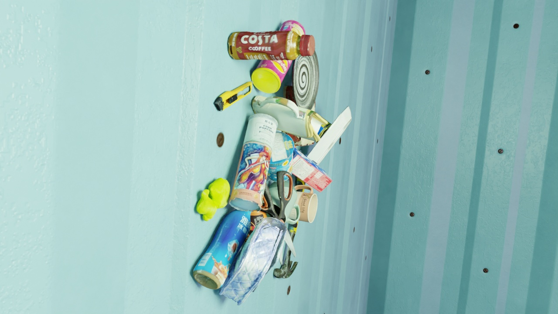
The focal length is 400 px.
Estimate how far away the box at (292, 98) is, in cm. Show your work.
Edges: (292, 86), (298, 146)
Physical size across the view ≈ 17.1 cm
Apparent size = √((298 - 292)² + (146 - 86)²) = 60 px
Depth = focal length · physical size / apparent size = 400 · 17.1 / 60 = 114.0 cm
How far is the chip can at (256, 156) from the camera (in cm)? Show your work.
Edges: (262, 114), (244, 210)
Physical size across the view ≈ 21.7 cm
Apparent size = √((262 - 244)² + (210 - 114)²) = 98 px
Depth = focal length · physical size / apparent size = 400 · 21.7 / 98 = 88.6 cm
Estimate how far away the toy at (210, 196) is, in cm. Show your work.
Edges: (196, 212), (229, 184)
Physical size across the view ≈ 8.8 cm
Apparent size = √((229 - 196)² + (212 - 184)²) = 43 px
Depth = focal length · physical size / apparent size = 400 · 8.8 / 43 = 81.9 cm
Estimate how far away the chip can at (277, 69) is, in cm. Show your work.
Edges: (296, 20), (261, 91)
Physical size across the view ≈ 19.4 cm
Apparent size = √((296 - 261)² + (91 - 20)²) = 79 px
Depth = focal length · physical size / apparent size = 400 · 19.4 / 79 = 98.2 cm
